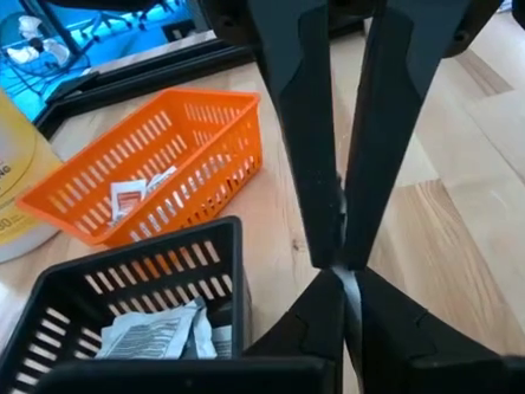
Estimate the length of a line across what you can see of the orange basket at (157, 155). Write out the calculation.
Real span ≈ 14.9 cm
Edges: (76, 237), (259, 101)
Span in pixels = sqrt((259 - 76)^2 + (237 - 101)^2) = 228 px
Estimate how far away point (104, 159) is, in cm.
30.6
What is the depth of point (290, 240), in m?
0.25
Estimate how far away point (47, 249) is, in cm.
31.7
